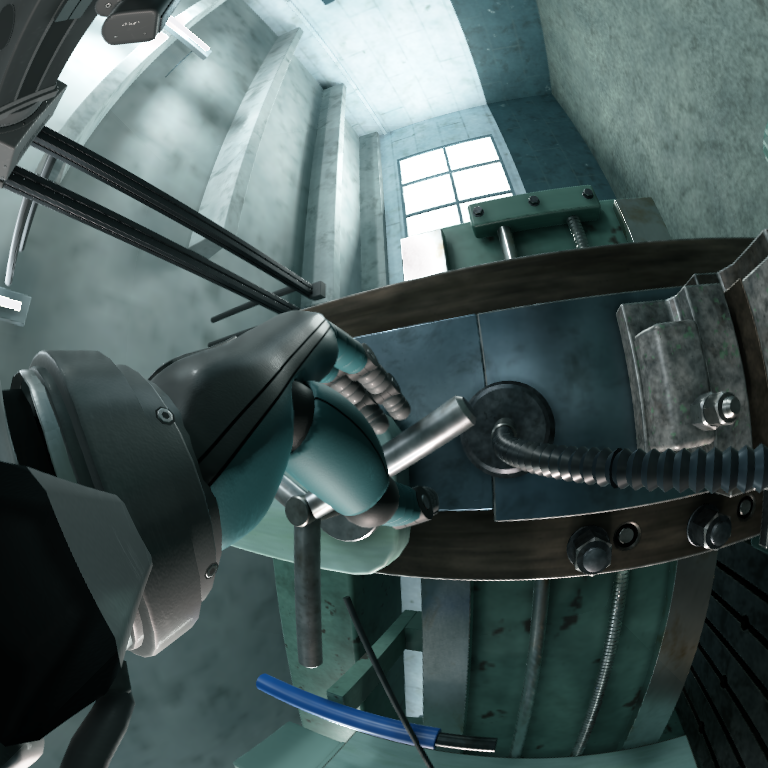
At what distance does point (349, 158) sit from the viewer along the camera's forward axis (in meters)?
3.998

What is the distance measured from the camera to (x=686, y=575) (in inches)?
12.07

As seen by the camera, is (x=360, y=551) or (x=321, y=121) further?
(x=321, y=121)

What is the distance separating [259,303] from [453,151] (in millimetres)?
4312

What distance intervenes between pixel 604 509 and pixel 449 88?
5.651 metres

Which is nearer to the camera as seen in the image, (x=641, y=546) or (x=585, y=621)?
(x=641, y=546)

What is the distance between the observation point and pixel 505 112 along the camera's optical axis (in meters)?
3.542

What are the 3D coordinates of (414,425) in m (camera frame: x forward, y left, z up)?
(0.199, -0.019, -0.025)

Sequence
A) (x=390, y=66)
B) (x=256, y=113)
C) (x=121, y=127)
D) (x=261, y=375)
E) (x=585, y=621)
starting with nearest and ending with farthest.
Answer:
(x=261, y=375), (x=585, y=621), (x=121, y=127), (x=256, y=113), (x=390, y=66)

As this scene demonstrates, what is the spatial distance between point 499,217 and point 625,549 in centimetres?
55.5

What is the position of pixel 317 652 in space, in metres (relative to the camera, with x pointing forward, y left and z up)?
(0.201, 0.054, -0.219)

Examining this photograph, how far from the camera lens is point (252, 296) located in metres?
1.008

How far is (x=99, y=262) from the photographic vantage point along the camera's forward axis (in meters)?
1.119

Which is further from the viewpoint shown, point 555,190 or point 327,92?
point 327,92

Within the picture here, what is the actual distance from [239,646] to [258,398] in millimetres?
2388

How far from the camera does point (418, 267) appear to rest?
23.70 inches

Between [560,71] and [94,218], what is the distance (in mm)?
5274

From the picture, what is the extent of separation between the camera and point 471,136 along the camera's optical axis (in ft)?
12.209

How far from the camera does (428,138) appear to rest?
4026 mm

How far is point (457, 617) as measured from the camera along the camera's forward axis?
1.515 feet

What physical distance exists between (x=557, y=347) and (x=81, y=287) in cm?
181.1

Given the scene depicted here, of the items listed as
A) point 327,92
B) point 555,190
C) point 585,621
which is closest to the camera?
point 585,621

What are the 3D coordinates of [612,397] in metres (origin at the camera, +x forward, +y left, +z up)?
(0.243, -0.203, -0.012)
